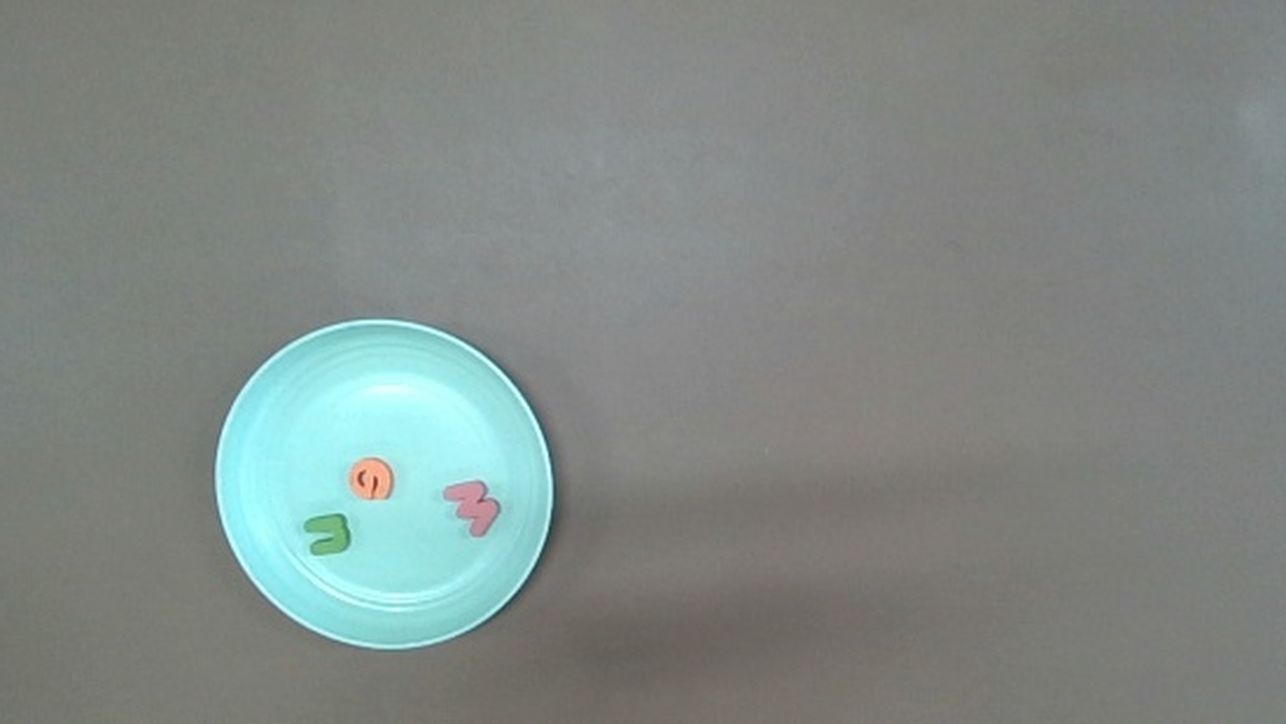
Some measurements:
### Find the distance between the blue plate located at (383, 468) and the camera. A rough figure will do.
55cm.

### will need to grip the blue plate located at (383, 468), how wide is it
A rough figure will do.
20cm.

